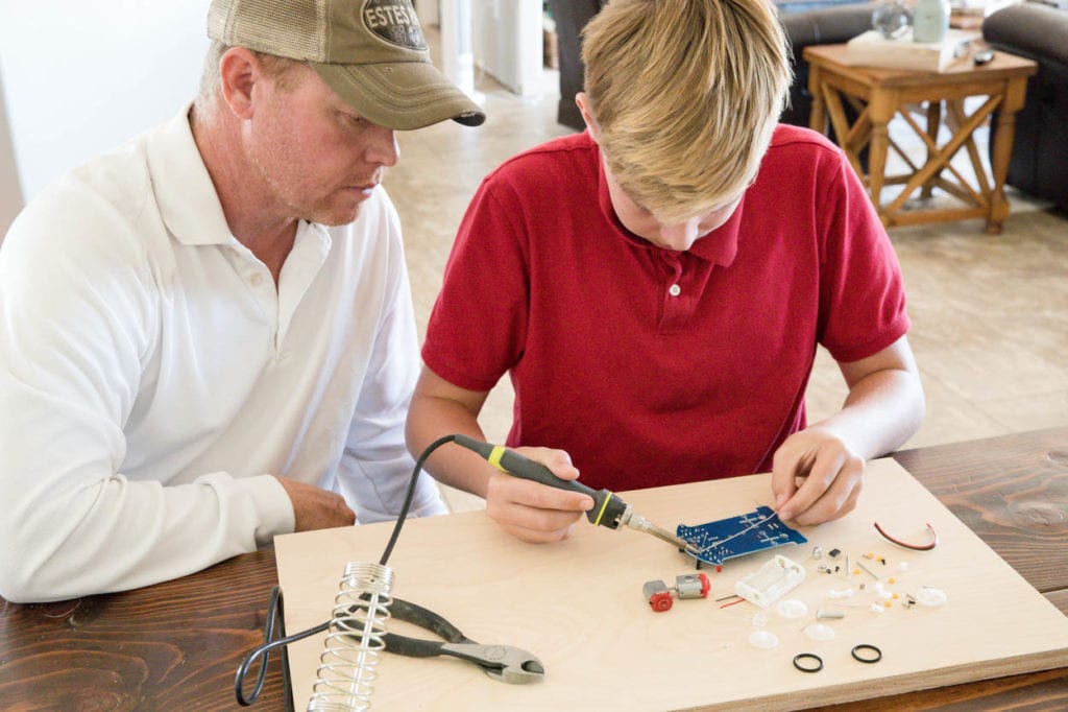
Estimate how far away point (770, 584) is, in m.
1.113
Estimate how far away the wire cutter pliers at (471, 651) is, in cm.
101.3
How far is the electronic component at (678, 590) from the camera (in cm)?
109.4
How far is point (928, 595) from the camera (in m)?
1.089
